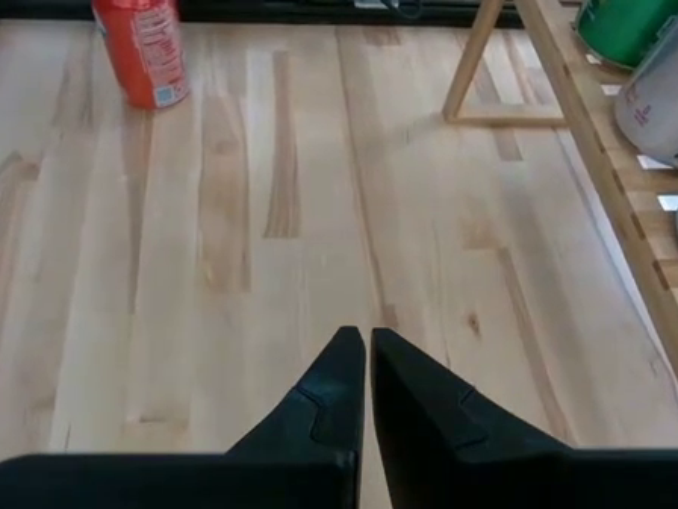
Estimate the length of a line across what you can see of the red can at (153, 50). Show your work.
Real size ≈ 5.8 cm
Edge pixels: (110, 57), (180, 47)
Size in the image = √((180 - 110)² + (57 - 47)²) = 71 px
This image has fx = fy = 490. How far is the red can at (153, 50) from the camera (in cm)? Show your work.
Depth = focal length × real size / size in the image = 490 × 5.8 / 71 = 40.0 cm
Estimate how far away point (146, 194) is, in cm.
41.4
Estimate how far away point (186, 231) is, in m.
0.400
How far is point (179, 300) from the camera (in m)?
0.370
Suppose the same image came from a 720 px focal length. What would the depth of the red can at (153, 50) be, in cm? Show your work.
Depth = focal length × real size / size in the image = 720 × 5.8 / 71 = 58.8 cm
